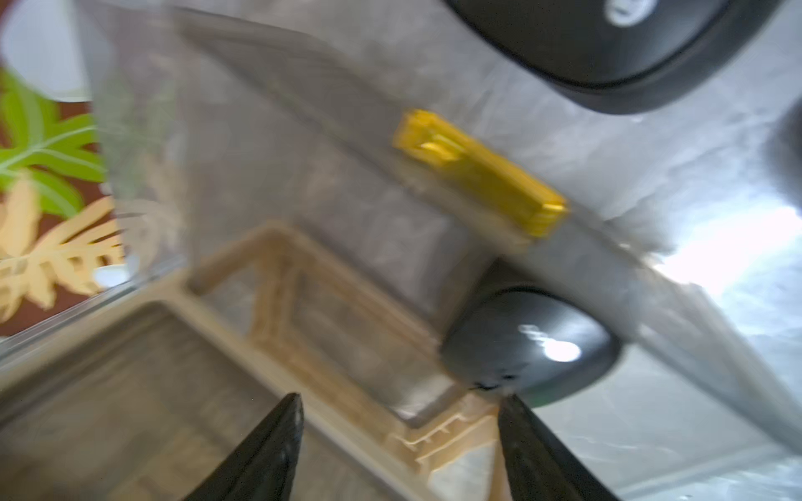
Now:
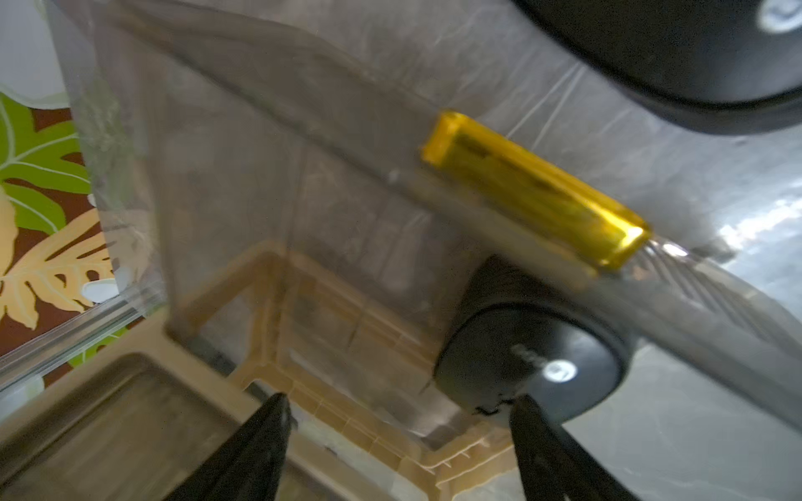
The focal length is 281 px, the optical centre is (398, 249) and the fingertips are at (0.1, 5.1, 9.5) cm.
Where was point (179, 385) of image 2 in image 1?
[195, 333]
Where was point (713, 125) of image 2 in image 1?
[609, 104]
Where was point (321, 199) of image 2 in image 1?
[318, 184]
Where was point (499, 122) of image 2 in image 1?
[450, 107]
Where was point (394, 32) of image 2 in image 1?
[361, 31]
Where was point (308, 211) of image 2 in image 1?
[308, 194]
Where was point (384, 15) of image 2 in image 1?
[351, 16]
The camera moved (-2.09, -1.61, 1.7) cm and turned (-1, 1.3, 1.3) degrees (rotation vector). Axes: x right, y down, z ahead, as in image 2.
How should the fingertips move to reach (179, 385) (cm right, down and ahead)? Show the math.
Same point in image 1: (195, 333)
Lens distortion: small
Corrected for the turn = (195, 333) rotated by (1, -1.3, -1.3) degrees = (188, 334)
Shift in y = 334 - 385 = -51 px
Pixels from centre = 334 - 249 = 85 px
Depth = (focal length * move down - pixels from centre * move ahead) / shift = (281 * (-1.61) - 85 * 1.7) / (-51) = (-452.41 - 144.5) / (-51) = -596.91 / (-51) = 11.7 cm
Right of the camera ~ -9.2 cm
Down from the camera ~ 5.3 cm
Offset = (right, down, depth) - fingertips = (-9.2, 5.3, 11.7) - (0.1, 5.1, 9.5) = (-9.3, 0.2, 2.2) cm
Between the fingers? no
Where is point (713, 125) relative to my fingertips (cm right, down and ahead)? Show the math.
Same point in image 1: (609, 104)
Lens distortion: small
Corrected for the turn = (609, 104) rotated by (1, -1.3, -1.3) degrees = (598, 96)
Shift in x = 598 - 713 = -115 px
Pixels from centre = 598 - 398 = 200 px
Depth = (focal length * move right - pixels from centre * move ahead) / shift = (281 * (-2.09) - 200 * 1.7) / (-115) = (-587.29 - 340) / (-115) = -927.29 / (-115) = 8.1 cm
Right of the camera ~ 9.1 cm
Down from the camera ~ -3.3 cm
Offset = (right, down, depth) - fingertips = (9.1, -3.3, 8.1) - (0.1, 5.1, 9.5) = (9.0, -8.4, -1.4) cm
Between the fingers? no
